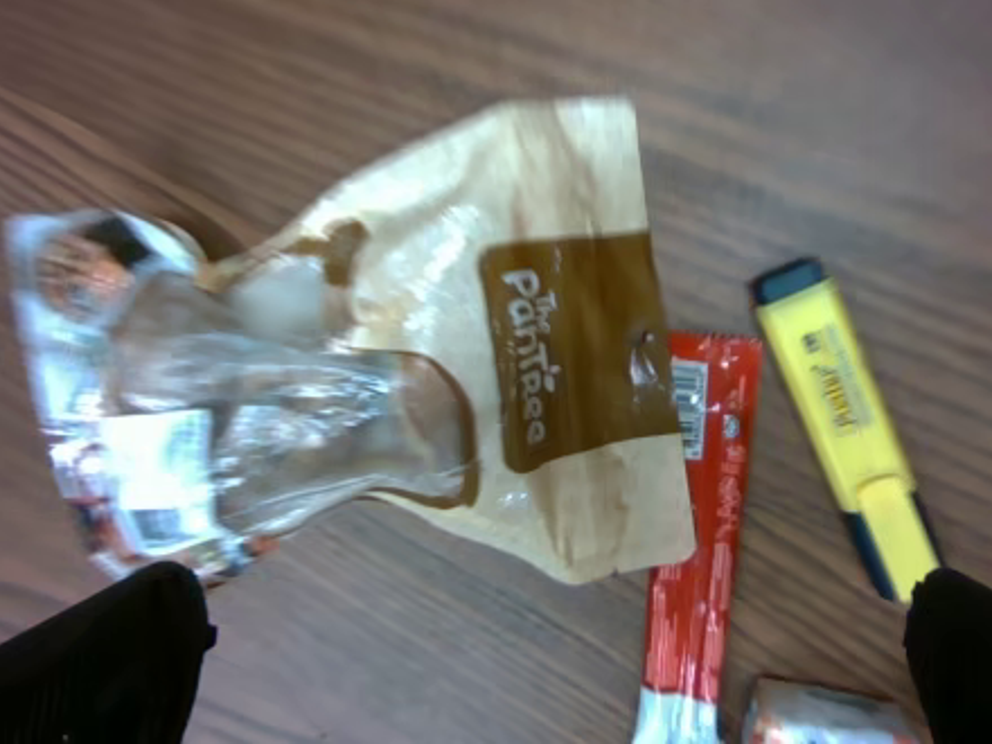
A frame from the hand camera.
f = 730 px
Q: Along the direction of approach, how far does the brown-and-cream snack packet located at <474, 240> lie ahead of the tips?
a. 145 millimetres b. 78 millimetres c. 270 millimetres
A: a.
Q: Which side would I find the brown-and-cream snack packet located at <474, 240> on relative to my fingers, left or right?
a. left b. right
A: a.
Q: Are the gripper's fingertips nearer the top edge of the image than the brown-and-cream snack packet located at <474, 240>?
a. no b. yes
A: a.
